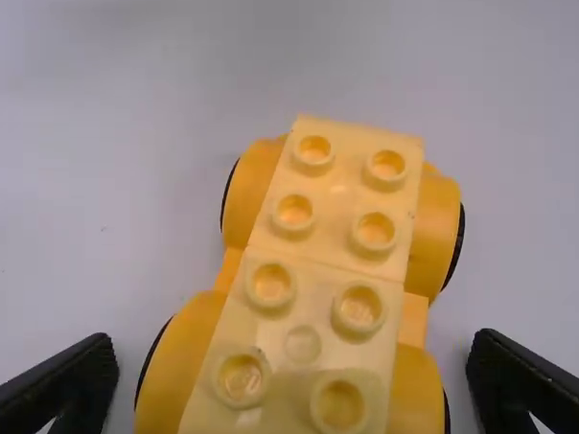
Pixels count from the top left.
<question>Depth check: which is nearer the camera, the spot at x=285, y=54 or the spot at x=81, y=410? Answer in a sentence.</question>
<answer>The spot at x=81, y=410 is nearer.</answer>
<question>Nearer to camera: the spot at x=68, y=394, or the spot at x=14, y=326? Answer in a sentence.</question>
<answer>The spot at x=68, y=394 is the nearer one.</answer>
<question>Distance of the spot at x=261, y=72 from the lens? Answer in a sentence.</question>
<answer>I'd say 15.9 cm.</answer>
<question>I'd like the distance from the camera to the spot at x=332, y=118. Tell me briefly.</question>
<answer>14.5 cm or so.</answer>
